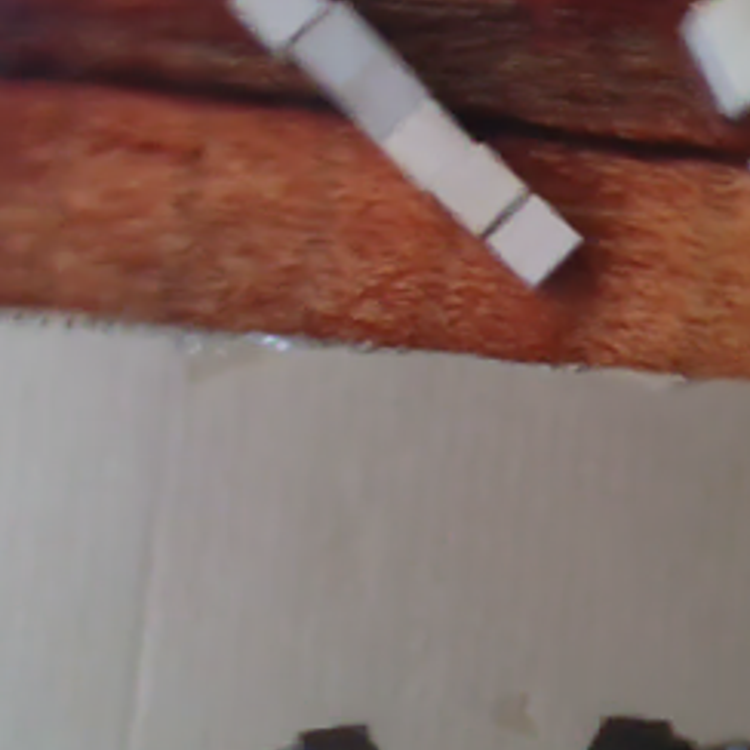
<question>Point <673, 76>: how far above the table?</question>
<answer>0.0 cm</answer>
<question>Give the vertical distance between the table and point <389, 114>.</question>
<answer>1.6 cm</answer>
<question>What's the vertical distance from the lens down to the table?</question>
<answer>42.4 cm</answer>
